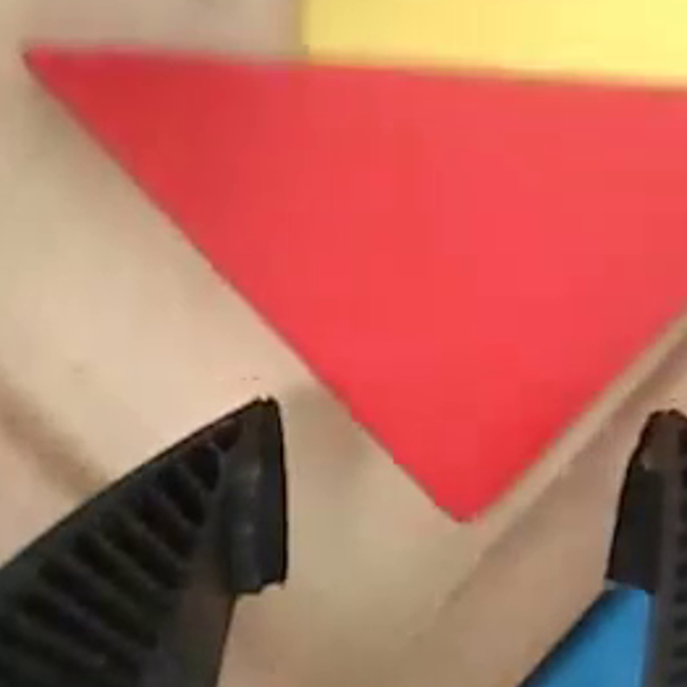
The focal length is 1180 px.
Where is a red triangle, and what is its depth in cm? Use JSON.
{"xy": [465, 242], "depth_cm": 13.7}
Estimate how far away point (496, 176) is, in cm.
13.7
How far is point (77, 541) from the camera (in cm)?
10.0
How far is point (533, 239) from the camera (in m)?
0.14
